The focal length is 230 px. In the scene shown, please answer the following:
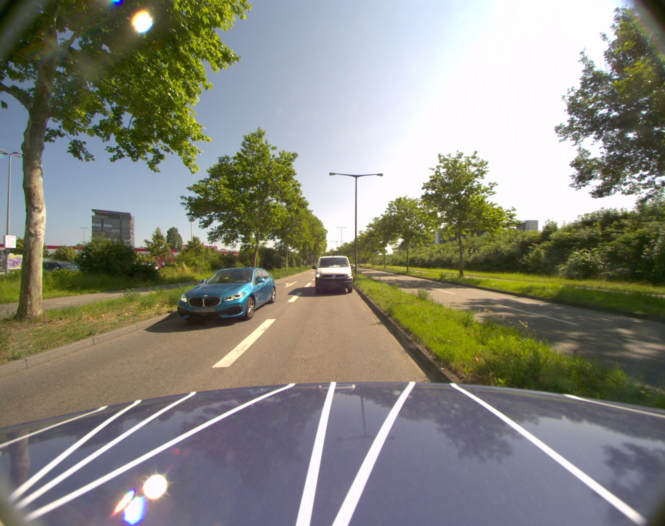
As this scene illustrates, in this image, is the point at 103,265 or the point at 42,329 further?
the point at 103,265

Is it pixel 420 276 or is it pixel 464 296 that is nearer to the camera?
pixel 464 296

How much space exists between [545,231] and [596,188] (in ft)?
53.1

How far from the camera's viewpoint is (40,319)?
5.41 meters

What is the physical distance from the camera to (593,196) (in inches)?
647

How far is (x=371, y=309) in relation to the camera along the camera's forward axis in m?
7.83

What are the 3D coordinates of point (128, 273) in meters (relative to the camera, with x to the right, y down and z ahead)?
(-14.44, 0.59, 16.43)

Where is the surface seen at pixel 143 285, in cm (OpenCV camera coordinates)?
(-1309, 138, 1605)

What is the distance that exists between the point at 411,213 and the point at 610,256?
69.1ft

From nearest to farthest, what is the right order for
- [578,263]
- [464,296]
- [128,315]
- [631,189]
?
[128,315] < [464,296] < [631,189] < [578,263]

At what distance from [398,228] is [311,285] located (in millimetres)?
20277

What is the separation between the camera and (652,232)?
18.0 m

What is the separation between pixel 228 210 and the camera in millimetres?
17611

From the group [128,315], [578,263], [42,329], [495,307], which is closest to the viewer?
[42,329]

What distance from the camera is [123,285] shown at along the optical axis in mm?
15388

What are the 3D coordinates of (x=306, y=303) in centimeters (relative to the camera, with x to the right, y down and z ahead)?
(-112, 157, 965)

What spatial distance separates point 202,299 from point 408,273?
1106 inches

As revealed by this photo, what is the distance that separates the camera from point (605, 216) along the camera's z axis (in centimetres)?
2390

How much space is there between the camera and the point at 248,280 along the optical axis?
7.81 meters

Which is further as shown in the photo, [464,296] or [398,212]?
[398,212]

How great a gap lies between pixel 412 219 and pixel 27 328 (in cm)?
3680

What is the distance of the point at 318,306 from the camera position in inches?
357

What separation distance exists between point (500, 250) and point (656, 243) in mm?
14323
